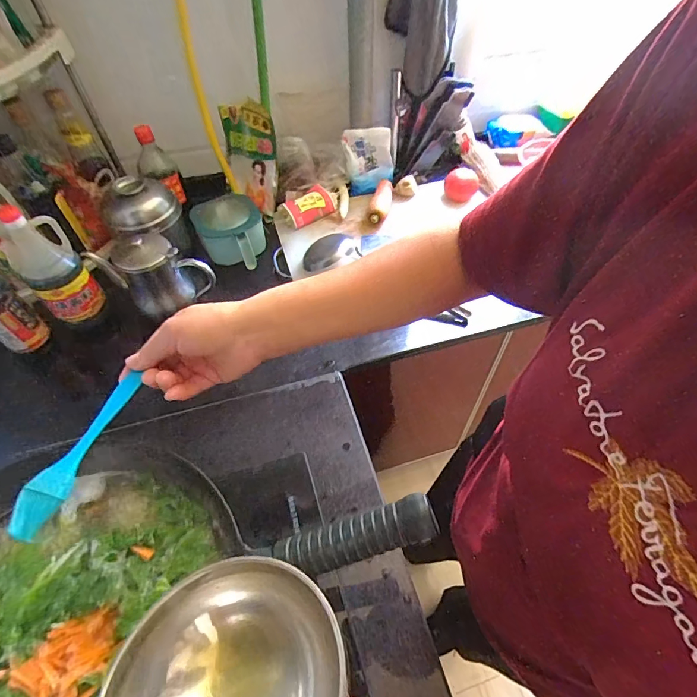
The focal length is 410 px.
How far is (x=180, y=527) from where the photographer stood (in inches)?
16.23

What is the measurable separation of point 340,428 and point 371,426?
0.557m

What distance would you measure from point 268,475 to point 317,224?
54.6 cm

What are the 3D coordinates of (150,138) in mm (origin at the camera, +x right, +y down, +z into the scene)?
(-394, -416, 854)

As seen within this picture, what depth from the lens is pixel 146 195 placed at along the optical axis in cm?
76.4

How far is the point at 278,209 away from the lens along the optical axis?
0.886 meters

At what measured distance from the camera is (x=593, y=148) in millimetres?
251

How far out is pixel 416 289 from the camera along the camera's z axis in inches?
14.33

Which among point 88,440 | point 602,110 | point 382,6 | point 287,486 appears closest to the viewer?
point 602,110

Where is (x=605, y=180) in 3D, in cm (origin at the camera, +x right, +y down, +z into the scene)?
(16.5, -10.7, 26.1)

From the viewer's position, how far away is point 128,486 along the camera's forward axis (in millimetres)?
444

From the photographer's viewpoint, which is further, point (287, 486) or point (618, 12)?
point (618, 12)

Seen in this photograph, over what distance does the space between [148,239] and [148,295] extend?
9.1 centimetres

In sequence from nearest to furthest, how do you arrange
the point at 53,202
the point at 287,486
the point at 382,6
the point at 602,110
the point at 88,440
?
the point at 602,110
the point at 88,440
the point at 287,486
the point at 53,202
the point at 382,6

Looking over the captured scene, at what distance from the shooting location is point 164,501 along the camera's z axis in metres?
0.429

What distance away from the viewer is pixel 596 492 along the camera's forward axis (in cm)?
20.8

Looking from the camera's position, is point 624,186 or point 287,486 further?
point 287,486

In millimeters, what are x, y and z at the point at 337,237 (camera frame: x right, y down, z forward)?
(-21, -211, 802)

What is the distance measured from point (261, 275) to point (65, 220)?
34.7cm

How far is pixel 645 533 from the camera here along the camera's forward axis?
0.183 m

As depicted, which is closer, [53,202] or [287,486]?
[287,486]

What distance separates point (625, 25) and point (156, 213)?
1.108m

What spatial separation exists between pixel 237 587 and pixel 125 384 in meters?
0.197
